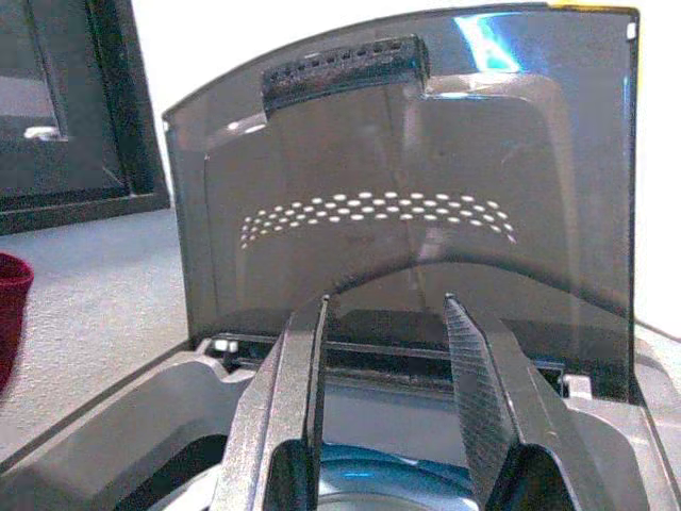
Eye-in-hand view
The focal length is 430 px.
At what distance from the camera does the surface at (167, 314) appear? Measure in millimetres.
666 mm
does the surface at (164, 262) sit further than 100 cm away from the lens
No
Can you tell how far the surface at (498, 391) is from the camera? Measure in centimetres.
7.5 cm
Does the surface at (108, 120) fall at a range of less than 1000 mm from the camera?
Yes
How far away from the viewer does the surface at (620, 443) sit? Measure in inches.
10.1 in
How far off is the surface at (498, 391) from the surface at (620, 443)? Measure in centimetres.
24.7 cm
